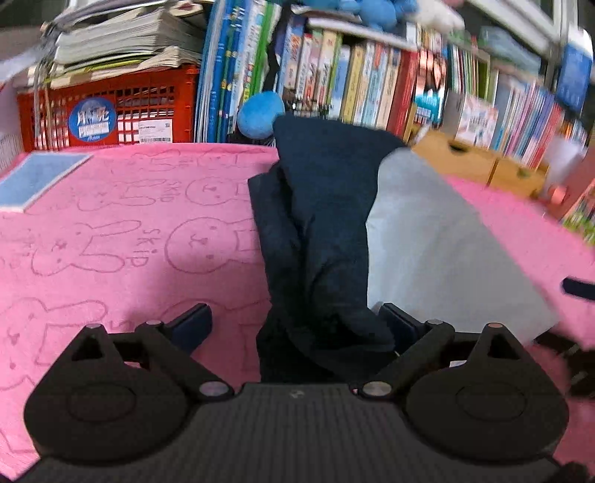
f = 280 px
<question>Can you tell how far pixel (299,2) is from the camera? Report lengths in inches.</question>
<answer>It's about 12.8in away.</answer>
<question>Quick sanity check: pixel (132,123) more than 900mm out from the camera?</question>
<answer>No.</answer>
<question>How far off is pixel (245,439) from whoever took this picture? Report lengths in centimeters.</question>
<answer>Roughly 4.4cm.</answer>
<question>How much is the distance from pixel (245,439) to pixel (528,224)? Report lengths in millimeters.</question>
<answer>Roughly 585mm.</answer>
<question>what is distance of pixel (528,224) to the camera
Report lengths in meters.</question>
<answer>Estimated at 0.401m.</answer>
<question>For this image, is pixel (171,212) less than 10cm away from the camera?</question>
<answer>No.</answer>
